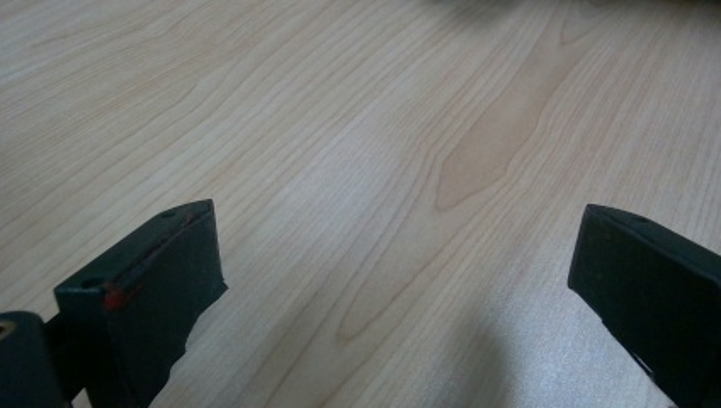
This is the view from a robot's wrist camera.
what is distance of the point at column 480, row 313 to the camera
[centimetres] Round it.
Approximately 12 centimetres

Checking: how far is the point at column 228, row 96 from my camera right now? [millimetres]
Approximately 175 millimetres

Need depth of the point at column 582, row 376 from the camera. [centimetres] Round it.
Approximately 11 centimetres

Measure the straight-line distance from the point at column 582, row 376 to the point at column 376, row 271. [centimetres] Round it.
Approximately 7 centimetres

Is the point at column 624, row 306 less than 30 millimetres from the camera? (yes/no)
No

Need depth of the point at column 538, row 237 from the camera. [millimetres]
Approximately 133 millimetres

